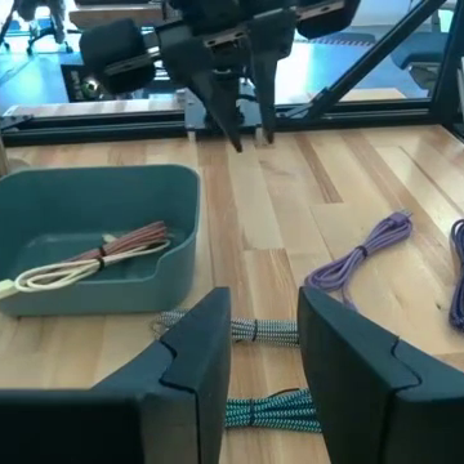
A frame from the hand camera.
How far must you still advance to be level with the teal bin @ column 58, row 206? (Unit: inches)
13.1 in.
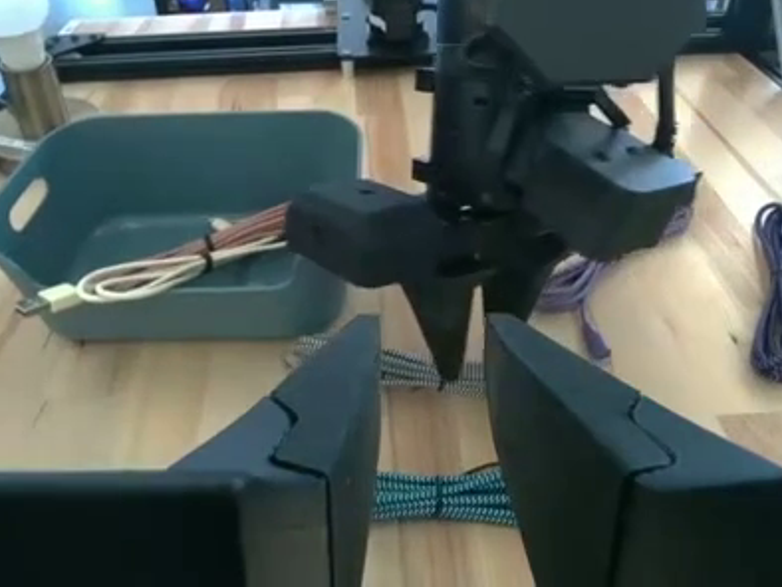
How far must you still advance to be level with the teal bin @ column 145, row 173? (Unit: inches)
13.3 in.
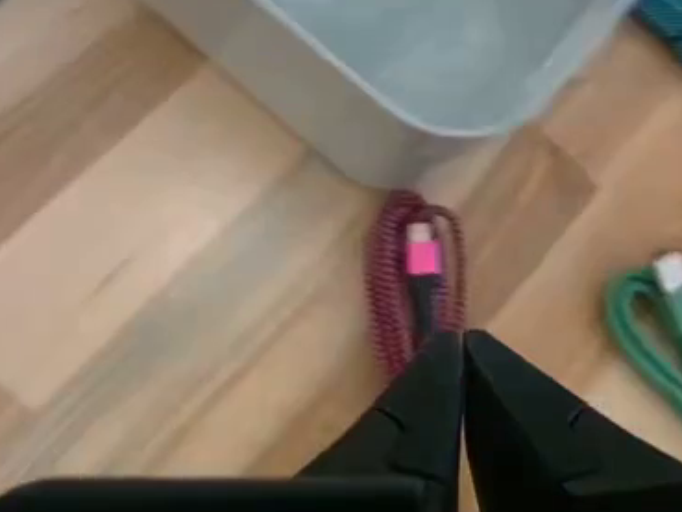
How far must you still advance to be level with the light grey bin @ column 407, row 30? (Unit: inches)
5.3 in.
